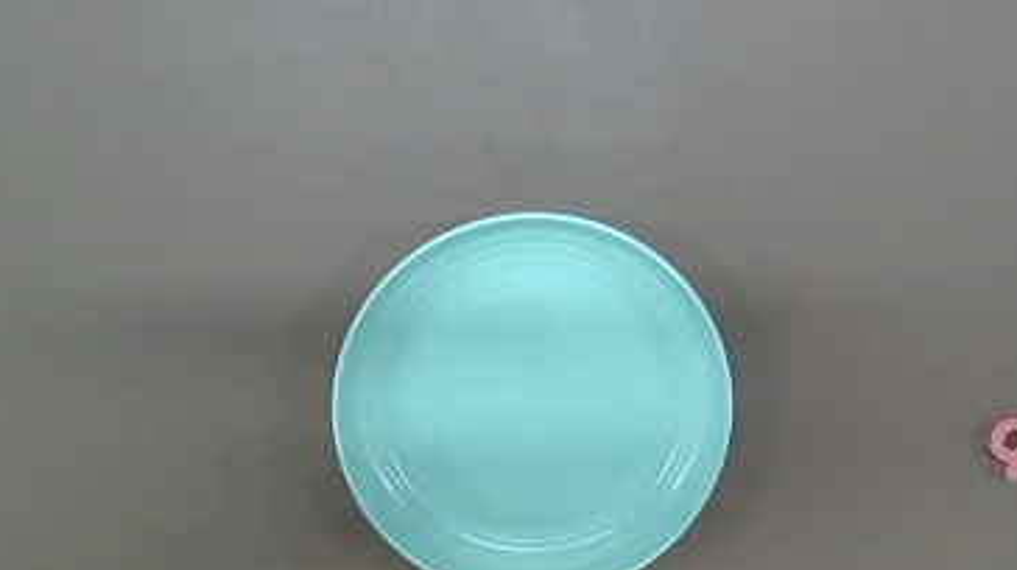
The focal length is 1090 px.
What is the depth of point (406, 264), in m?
0.527
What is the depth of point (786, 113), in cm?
54.9
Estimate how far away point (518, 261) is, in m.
0.548
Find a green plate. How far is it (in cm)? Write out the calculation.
Pixel: (532, 398)
Edges: (333, 406), (730, 406)
Span in pixels = 730 - 333 = 397 px
True span ≈ 19.7 cm
Depth = focal length * true span / span in pixels = 1090 * 19.7 / 397 = 54.1 cm
